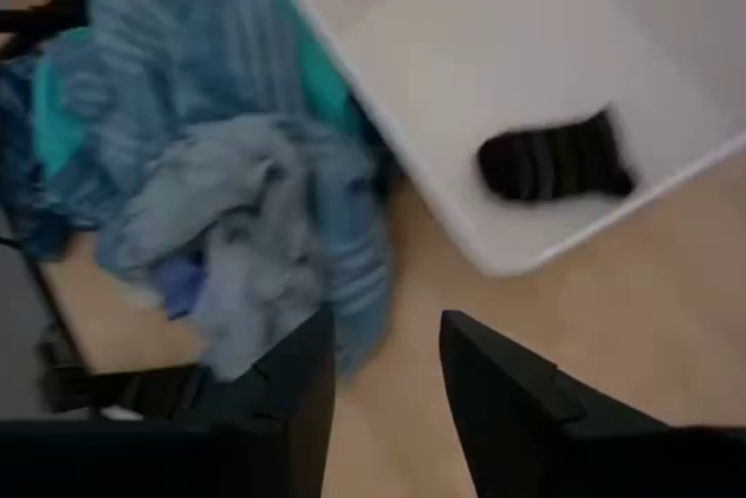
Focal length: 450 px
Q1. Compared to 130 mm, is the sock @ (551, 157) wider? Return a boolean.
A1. false

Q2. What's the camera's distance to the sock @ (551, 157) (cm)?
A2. 40.8 cm

